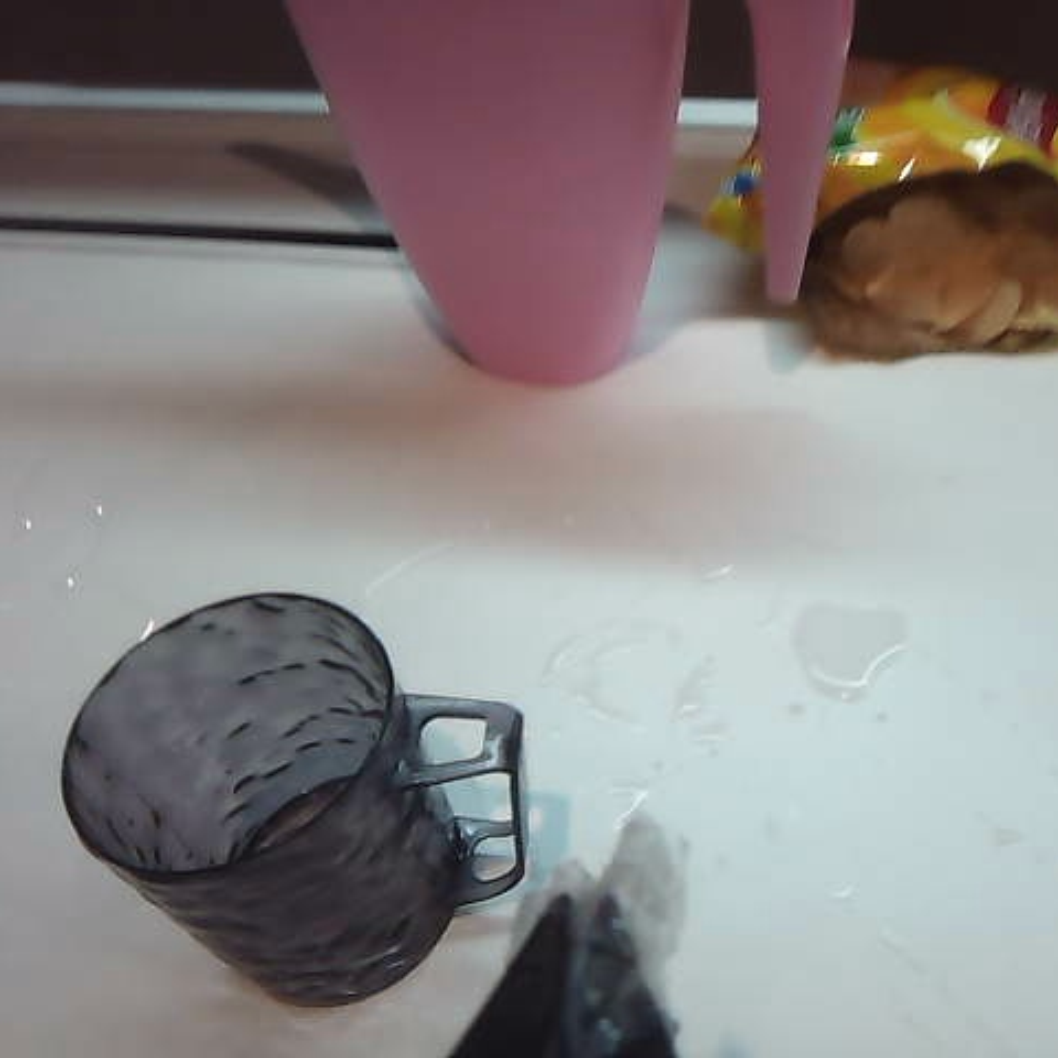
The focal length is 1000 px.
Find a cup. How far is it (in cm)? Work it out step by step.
Location: (252, 781)
Edge pixels: (134, 646), (457, 906)
Apparent size = √((457 - 134)² + (906 - 646)²) = 415 px
Physical size ≈ 11.5 cm
Distance = focal length · physical size / apparent size = 1000 · 11.5 / 415 = 27.7 cm
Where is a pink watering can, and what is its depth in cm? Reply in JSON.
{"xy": [505, 122], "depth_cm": 34.7}
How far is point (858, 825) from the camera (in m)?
0.32
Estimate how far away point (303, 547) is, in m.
0.41
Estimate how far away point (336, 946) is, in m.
0.26
